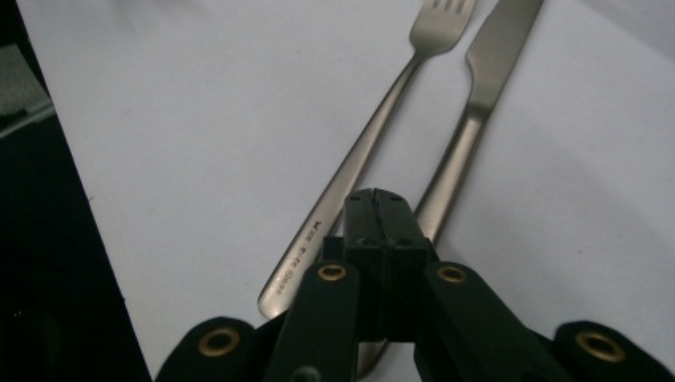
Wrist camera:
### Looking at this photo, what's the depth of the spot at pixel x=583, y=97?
13.9cm

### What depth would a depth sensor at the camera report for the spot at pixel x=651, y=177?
12.3cm

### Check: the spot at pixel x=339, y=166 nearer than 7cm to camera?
no

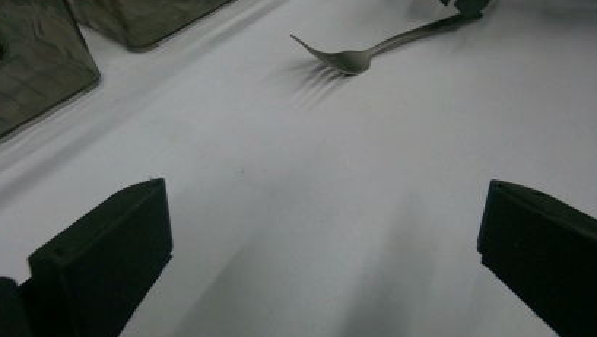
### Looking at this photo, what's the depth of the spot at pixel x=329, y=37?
22.2cm

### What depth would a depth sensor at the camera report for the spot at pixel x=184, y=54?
19.5cm

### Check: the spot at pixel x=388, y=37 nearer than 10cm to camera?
no

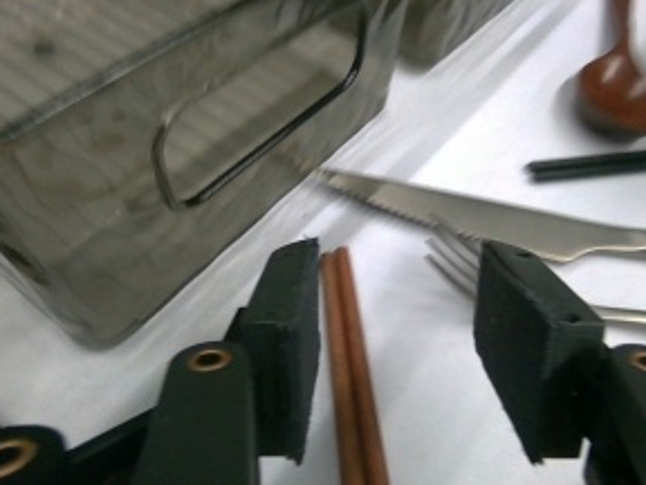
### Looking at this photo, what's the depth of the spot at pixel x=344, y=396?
13.4cm

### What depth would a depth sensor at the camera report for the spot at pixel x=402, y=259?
16.5cm

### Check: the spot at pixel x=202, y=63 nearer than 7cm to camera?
no

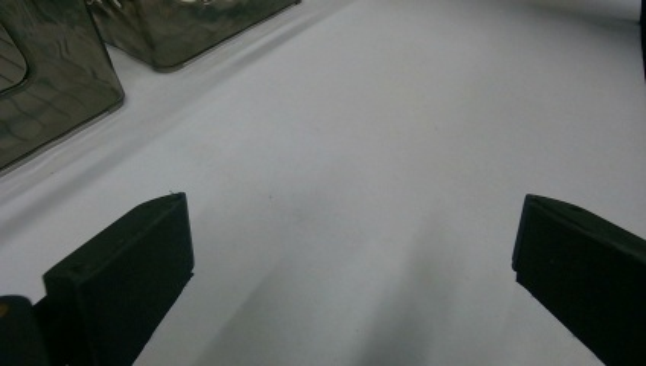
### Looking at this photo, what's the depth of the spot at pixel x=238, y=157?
16.1cm

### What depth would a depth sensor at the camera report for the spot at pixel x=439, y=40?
25.8cm

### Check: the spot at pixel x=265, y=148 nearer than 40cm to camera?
yes

